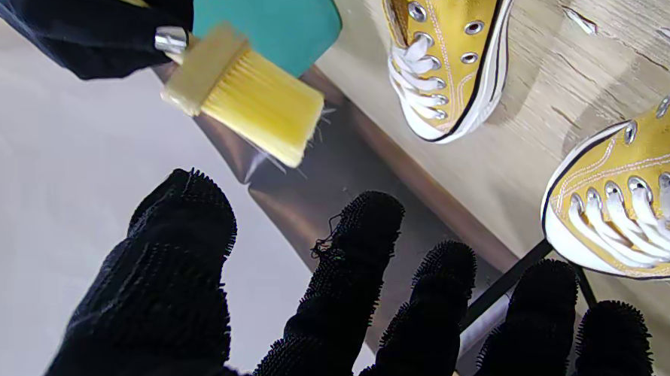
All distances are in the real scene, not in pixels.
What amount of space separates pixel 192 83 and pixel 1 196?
68.4 cm

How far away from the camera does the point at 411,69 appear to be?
243 millimetres

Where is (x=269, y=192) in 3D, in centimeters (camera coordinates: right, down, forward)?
(-10.2, 0.6, 66.6)

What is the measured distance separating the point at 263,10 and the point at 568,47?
28.9 centimetres

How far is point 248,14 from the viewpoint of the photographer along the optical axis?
0.39 m

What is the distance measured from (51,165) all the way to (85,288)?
0.23 m

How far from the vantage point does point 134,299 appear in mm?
70

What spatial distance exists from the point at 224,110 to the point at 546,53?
180 mm

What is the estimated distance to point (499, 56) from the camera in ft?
0.77

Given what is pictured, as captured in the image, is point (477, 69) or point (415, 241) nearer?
point (477, 69)

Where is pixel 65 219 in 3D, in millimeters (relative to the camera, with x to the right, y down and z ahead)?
(-431, 50, 695)

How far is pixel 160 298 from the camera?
71 mm

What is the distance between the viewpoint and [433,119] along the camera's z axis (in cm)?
28.0

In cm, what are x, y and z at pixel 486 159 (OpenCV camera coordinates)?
(14.5, -2.8, 38.3)

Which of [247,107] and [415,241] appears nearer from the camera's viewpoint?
[247,107]

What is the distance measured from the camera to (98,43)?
21.4 cm

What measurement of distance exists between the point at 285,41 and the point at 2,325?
0.61 metres

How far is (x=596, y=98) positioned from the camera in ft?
0.67

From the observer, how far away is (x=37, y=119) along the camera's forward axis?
2.476ft

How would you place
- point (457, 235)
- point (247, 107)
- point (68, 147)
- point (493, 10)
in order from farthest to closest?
1. point (68, 147)
2. point (457, 235)
3. point (247, 107)
4. point (493, 10)

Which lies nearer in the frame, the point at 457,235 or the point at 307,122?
the point at 307,122

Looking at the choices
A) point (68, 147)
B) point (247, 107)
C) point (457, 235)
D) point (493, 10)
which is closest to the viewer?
point (493, 10)

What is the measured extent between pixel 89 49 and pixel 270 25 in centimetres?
19.9
